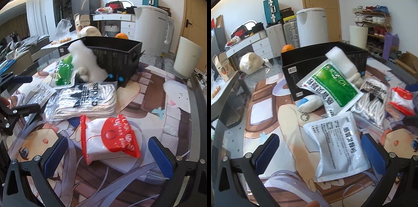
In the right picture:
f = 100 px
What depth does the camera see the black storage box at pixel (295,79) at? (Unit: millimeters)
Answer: It's 162 millimeters away.
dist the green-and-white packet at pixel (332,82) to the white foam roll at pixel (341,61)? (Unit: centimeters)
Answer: 3.7 centimeters or so.
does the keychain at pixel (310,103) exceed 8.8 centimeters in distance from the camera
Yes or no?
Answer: Yes
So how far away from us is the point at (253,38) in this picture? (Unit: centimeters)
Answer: It's roughly 122.6 centimeters from the lens.
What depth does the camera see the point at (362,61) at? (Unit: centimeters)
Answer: Approximately 18.0 centimeters.
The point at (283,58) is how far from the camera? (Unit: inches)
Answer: Estimated at 9.0 inches.
